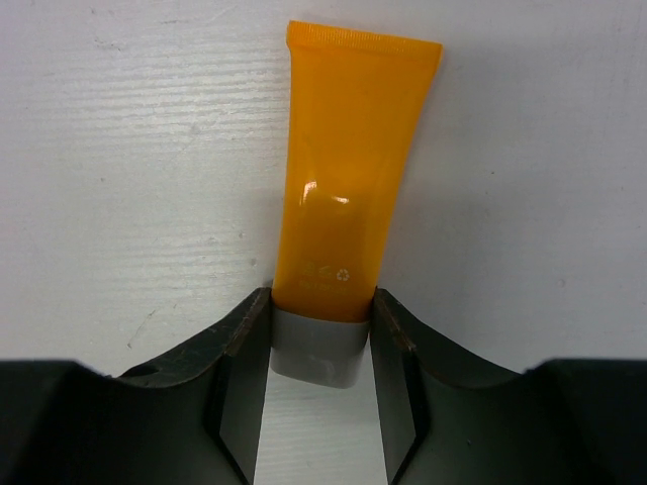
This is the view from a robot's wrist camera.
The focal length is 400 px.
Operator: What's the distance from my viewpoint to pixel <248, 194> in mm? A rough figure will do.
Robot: 137 mm
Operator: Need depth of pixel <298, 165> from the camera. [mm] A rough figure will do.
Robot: 123 mm
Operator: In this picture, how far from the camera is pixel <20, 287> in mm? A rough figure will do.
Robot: 151 mm
